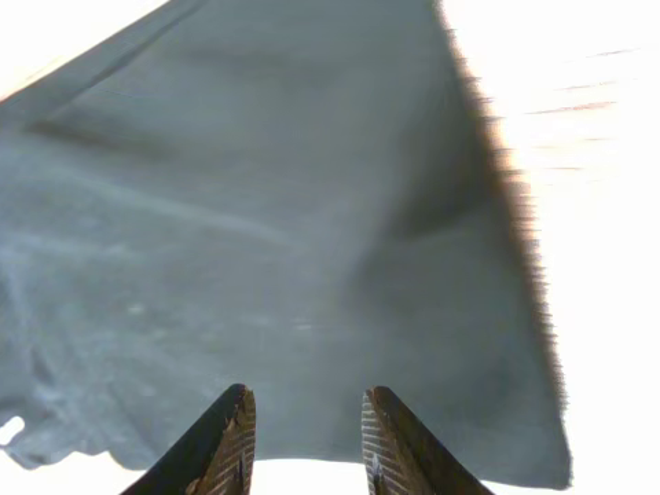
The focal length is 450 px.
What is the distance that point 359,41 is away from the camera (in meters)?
0.14

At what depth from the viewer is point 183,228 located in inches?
7.75

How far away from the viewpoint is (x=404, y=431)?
0.07 meters

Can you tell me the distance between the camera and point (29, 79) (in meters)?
0.20

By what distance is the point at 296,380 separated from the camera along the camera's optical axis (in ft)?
0.67

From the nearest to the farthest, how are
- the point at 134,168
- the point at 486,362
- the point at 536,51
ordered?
the point at 536,51 < the point at 486,362 < the point at 134,168

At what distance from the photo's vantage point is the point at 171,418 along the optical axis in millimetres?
251

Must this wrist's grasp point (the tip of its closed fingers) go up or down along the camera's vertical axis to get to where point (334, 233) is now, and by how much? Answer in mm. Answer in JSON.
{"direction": "up", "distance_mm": 40}

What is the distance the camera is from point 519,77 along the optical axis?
131 millimetres

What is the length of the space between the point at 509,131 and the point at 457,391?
99mm

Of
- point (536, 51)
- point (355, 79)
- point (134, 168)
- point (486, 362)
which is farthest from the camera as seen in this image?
point (134, 168)

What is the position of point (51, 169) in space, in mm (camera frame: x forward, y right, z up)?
(214, -139, 39)

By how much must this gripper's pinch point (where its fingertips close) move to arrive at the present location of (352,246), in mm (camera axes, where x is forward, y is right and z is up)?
(75, 14, 35)

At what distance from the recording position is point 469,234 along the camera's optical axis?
0.15m

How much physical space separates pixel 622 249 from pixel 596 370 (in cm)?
4.4

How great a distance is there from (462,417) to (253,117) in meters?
0.14

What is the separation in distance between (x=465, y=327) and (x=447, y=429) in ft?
0.16

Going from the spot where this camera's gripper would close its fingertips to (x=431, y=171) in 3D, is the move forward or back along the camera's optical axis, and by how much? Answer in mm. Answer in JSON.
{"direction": "forward", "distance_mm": 54}

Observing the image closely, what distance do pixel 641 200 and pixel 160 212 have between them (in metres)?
0.18

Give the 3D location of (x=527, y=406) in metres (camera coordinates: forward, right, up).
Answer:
(0.167, 0.072, -0.058)

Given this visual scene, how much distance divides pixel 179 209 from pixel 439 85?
0.390 feet

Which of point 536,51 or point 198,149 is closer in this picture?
point 536,51

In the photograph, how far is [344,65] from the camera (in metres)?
0.15

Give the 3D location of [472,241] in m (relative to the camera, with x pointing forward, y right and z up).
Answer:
(0.153, 0.048, 0.002)

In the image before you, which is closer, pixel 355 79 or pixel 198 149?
pixel 355 79

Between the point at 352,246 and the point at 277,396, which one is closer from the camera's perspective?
the point at 352,246

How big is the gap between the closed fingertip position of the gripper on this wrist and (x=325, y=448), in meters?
0.14
